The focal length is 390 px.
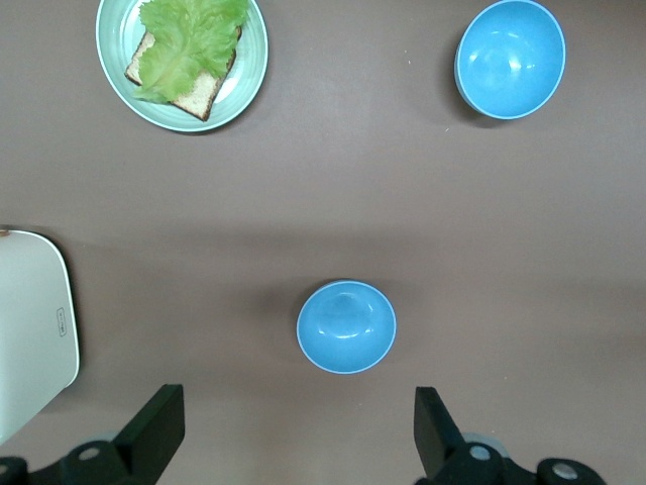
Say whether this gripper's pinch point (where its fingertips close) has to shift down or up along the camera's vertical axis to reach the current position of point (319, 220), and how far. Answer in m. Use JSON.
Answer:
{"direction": "up", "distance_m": 0.098}

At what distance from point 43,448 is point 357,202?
1.985 ft

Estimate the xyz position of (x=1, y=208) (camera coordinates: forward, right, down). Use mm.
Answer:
(506, -424, -50)

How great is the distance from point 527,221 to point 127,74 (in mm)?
560

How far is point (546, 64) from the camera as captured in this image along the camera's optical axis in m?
0.48

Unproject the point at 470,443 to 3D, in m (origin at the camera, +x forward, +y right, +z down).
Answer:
(0.109, 0.041, 0.055)

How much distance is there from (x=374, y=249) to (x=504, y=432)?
0.39 metres

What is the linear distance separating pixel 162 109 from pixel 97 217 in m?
0.17

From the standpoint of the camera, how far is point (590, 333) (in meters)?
0.61

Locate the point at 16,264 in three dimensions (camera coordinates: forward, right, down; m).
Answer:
(0.442, -0.353, 0.020)

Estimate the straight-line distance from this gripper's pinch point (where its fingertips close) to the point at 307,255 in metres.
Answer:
0.39

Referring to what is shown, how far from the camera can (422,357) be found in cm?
60.0

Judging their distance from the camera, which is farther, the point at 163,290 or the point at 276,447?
the point at 276,447

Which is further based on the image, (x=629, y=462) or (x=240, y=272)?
(x=629, y=462)

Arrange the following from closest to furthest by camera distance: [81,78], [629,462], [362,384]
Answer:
1. [81,78]
2. [362,384]
3. [629,462]

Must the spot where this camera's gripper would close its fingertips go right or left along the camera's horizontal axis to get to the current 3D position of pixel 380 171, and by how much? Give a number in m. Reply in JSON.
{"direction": "right", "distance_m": 0.083}

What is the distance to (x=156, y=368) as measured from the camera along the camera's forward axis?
0.58 metres

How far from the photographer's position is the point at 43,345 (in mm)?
468

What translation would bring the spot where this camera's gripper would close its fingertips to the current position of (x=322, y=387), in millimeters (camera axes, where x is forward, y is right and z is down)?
(437, 5, 154)

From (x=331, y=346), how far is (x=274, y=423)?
0.555ft

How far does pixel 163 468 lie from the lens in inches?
5.07

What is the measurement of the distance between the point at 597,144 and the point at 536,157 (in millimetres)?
87

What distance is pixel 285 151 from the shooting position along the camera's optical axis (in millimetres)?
513

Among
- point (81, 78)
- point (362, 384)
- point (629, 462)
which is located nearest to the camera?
point (81, 78)

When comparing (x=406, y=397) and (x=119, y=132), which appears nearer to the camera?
(x=119, y=132)

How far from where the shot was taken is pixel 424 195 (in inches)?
21.24

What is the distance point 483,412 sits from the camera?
63.2 cm
